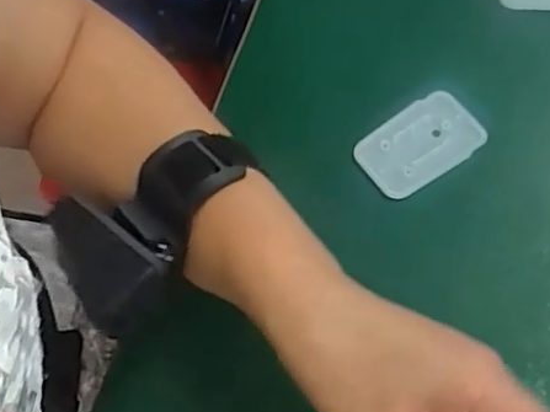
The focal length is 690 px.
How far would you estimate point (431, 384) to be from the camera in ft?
0.777

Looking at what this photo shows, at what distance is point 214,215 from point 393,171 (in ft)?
0.437

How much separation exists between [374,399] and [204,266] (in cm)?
8.7

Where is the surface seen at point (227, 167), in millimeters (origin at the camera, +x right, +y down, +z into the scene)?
(-19, -16, 287)

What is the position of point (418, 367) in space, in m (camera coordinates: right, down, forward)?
(0.050, 0.056, 0.238)

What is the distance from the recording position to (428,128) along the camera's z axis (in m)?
0.383

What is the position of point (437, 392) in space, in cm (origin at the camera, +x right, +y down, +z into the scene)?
(5.6, 6.5, 23.6)

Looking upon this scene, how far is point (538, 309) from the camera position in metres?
0.336

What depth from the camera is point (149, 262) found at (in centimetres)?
27.6

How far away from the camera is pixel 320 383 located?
9.84 inches

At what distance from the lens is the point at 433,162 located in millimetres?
372

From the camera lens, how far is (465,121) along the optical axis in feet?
1.247

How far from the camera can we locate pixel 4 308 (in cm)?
21.6

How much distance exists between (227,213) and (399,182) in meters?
0.129

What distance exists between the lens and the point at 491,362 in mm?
242
